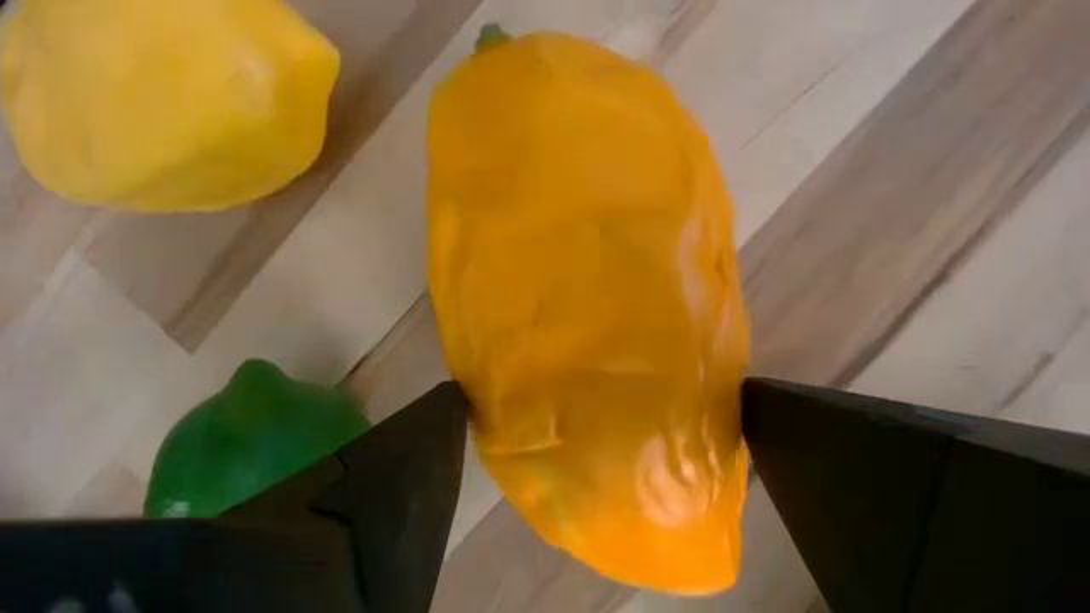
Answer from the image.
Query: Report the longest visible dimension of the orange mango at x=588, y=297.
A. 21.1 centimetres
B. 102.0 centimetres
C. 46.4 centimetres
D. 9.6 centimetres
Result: D
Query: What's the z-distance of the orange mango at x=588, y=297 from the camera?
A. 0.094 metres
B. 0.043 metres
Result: A
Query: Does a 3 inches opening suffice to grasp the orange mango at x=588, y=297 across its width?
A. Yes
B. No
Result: A
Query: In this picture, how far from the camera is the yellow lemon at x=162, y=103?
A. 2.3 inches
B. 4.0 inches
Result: B
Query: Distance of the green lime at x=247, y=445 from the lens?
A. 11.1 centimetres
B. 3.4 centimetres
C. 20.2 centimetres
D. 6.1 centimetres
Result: A
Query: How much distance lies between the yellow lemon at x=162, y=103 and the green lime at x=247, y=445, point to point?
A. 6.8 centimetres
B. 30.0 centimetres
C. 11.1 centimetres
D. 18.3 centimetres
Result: A
